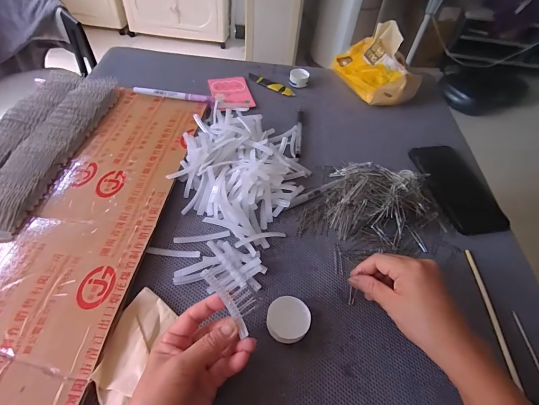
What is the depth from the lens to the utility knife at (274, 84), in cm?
60.5
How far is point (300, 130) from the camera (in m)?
0.52
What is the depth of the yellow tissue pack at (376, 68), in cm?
59.2
